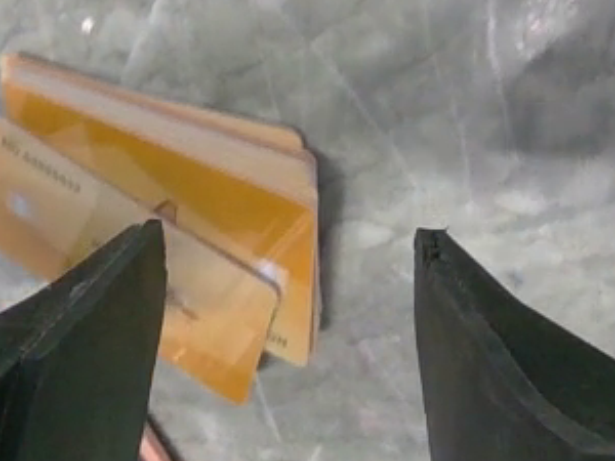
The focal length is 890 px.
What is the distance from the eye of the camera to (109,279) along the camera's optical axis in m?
0.12

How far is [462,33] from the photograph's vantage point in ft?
0.49

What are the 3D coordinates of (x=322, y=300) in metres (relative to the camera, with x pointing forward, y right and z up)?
(0.213, 0.004, -0.016)

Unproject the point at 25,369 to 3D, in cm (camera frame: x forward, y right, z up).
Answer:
(8.7, -2.7, -1.3)

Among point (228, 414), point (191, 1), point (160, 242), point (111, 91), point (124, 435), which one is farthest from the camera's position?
point (228, 414)

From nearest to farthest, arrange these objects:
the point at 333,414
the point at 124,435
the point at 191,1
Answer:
the point at 124,435 < the point at 191,1 < the point at 333,414

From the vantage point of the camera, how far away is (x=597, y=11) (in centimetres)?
13.4

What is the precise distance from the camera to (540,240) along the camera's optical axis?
0.553 ft

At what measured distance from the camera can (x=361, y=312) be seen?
0.685 ft

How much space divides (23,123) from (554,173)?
0.424 feet

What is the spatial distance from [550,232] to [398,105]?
37 mm

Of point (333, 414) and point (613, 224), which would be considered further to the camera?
point (333, 414)

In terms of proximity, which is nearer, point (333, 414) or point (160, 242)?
point (160, 242)

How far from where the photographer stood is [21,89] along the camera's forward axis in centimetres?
21.0

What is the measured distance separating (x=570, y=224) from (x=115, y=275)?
0.09 m

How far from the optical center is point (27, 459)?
0.274ft

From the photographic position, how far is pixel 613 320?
0.563ft

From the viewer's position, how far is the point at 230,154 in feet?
0.61

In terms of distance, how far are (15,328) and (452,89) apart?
8.9cm

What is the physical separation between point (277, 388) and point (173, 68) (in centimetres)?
9.9

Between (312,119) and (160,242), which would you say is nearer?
(160,242)

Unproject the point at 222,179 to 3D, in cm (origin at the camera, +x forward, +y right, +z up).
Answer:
(19.1, -1.8, 1.1)

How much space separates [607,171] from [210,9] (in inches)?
3.19
